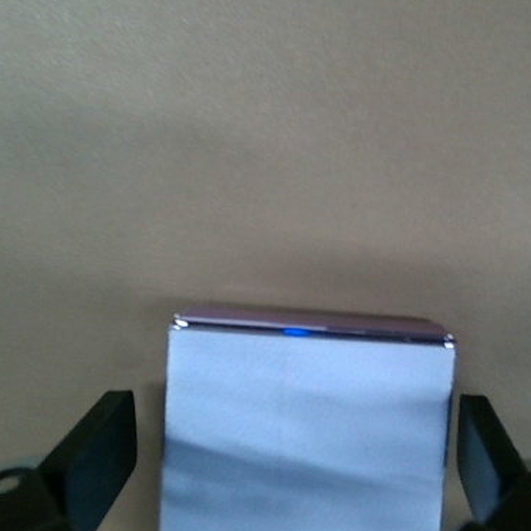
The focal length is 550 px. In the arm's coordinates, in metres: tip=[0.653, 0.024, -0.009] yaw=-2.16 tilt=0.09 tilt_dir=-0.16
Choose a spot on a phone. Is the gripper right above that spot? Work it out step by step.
Phone: pixel (301, 432)
Spot straight below the gripper: (302, 408)
Offset right in the image ≈ 0.002 m
Offset up in the image ≈ 0.001 m
Image right, in the arm's axes = (cos(yaw), sin(yaw)) = (cos(-2.16), sin(-2.16)) = (-0.556, -0.831)
Image up, in the arm's axes = (-sin(yaw), cos(yaw)) = (0.831, -0.556)
Move = offset right * image right + offset up * image up = 0.002 * (-0.556, -0.831) + 0.001 * (0.831, -0.556) = (0.000, -0.002) m
Target = tip + move = (0.653, 0.024) + (0.000, -0.002) = (0.653, 0.022) m
Distance to move = sqrt(0.000^2 + (-0.002)^2) = 0.002 m
Lined up (within 0.02 m)? 0.002 < 0.02, so yes
